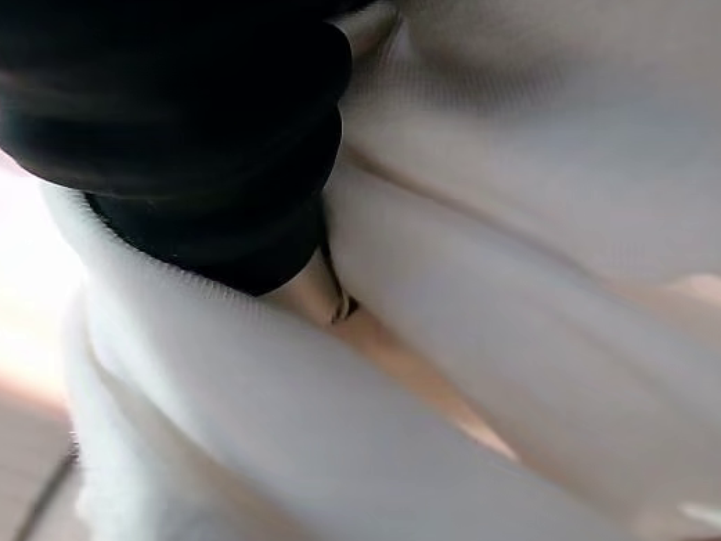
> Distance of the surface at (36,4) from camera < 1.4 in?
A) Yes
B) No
B
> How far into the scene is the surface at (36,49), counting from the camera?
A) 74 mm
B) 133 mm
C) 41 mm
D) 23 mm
A
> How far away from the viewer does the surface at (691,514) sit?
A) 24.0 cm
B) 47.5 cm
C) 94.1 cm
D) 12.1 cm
D
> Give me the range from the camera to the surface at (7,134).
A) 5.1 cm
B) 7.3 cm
B
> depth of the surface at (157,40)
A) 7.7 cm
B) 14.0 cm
A
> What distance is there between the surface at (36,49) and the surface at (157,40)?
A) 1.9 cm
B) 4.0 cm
A
